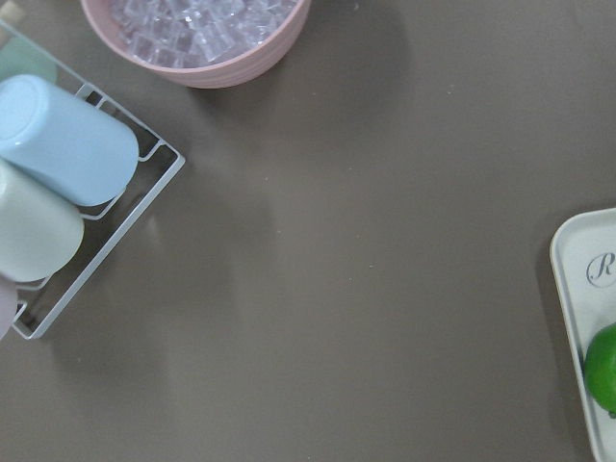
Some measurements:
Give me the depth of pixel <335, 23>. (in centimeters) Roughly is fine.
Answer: The camera sees pixel <335, 23> at a depth of 44 cm.
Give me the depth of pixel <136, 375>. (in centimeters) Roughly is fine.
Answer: The camera sees pixel <136, 375> at a depth of 41 cm.
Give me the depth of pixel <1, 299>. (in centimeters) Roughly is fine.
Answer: The camera sees pixel <1, 299> at a depth of 34 cm.
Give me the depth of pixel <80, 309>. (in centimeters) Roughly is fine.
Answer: The camera sees pixel <80, 309> at a depth of 43 cm.
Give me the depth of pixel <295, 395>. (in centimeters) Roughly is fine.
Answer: The camera sees pixel <295, 395> at a depth of 39 cm.
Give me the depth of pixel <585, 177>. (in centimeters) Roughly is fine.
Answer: The camera sees pixel <585, 177> at a depth of 39 cm.
